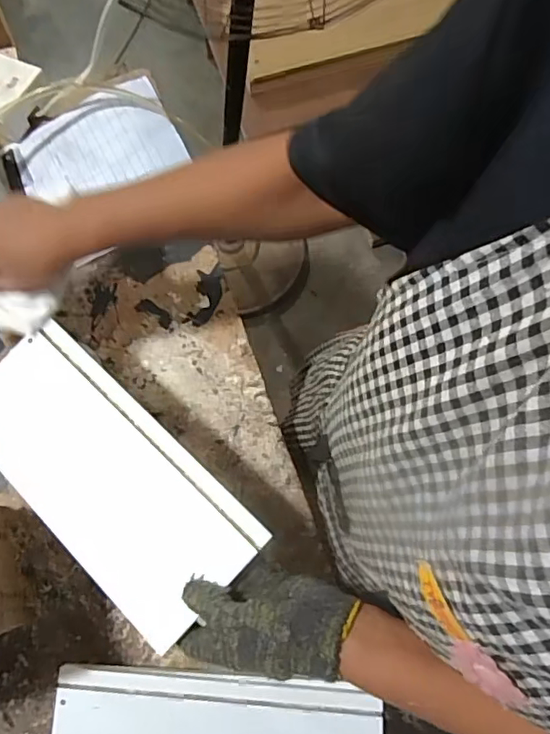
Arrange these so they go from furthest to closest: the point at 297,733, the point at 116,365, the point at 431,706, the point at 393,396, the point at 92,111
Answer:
the point at 92,111 → the point at 116,365 → the point at 297,733 → the point at 431,706 → the point at 393,396

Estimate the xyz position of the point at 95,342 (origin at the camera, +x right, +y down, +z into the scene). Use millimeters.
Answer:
(-211, -24, 624)

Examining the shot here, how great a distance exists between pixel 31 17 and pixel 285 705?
1976 mm

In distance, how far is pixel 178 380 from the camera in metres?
0.61

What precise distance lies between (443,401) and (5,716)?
544mm

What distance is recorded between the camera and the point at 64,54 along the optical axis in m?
1.73

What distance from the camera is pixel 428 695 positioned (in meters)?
0.35

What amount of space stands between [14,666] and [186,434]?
296 millimetres

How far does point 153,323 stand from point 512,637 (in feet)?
1.64

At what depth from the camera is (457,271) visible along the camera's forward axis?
0.25m

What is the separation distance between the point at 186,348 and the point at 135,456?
6.63 inches

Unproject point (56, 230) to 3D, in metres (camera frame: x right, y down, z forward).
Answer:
(-0.186, -0.111, 0.459)

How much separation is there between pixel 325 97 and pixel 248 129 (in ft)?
0.73

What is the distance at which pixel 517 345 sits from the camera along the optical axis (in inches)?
8.74

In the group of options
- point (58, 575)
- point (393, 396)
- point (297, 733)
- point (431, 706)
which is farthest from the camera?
point (58, 575)

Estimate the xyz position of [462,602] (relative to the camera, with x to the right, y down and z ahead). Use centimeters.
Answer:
(8.5, 10.9, 24.4)

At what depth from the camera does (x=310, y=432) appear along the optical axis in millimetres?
593

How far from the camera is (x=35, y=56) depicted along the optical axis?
1.73 metres

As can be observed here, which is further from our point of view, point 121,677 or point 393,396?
point 121,677

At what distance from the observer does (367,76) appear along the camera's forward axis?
5.223ft

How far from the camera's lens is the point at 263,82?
1562 millimetres

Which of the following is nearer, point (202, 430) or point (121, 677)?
point (121, 677)

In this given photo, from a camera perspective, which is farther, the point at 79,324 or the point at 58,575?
the point at 79,324
